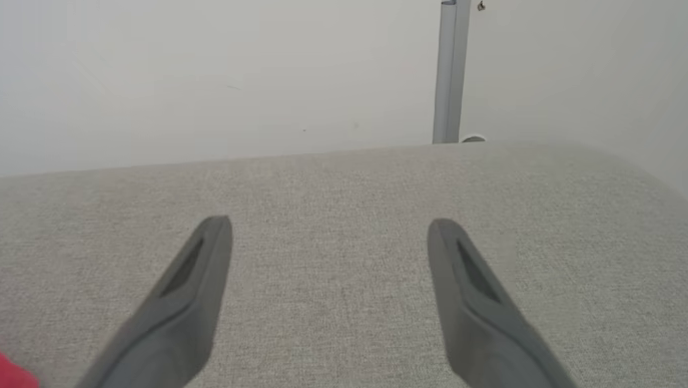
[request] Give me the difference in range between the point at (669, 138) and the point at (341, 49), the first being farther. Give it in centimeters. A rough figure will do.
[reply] Roughly 18 centimeters.
